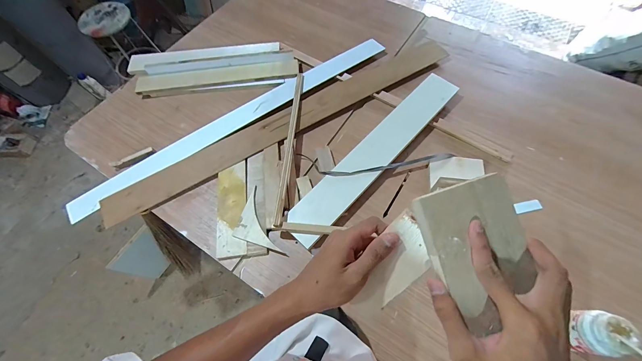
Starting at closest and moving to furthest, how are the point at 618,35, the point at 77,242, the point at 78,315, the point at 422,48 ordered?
the point at 422,48 < the point at 78,315 < the point at 77,242 < the point at 618,35

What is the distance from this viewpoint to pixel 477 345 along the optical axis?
0.229m

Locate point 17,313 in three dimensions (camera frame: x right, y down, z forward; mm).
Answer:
(-1484, 651, 1331)

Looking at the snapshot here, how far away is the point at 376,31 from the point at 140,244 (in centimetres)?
134.0

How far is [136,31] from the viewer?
1.767 m

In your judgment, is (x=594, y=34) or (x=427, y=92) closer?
(x=427, y=92)

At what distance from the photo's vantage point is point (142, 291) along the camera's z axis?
53.94 inches

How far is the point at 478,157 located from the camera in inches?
32.55

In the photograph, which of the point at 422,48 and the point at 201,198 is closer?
the point at 201,198

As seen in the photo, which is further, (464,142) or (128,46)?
(128,46)

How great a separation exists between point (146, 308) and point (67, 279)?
471 mm

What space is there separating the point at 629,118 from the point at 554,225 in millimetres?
454

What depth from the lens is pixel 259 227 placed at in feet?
2.388

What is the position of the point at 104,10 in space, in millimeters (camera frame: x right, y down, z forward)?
(-1203, -944, 1513)

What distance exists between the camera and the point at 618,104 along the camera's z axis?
859 millimetres

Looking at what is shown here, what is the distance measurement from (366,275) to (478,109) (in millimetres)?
846

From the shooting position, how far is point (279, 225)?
688 mm

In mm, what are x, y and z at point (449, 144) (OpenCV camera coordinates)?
(398, -112, 845)

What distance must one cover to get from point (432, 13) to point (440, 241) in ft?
7.776

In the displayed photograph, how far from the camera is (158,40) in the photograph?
85.40 inches

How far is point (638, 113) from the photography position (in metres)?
0.831

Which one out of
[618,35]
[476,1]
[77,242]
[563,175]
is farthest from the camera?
[476,1]

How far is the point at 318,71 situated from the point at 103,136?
740 mm
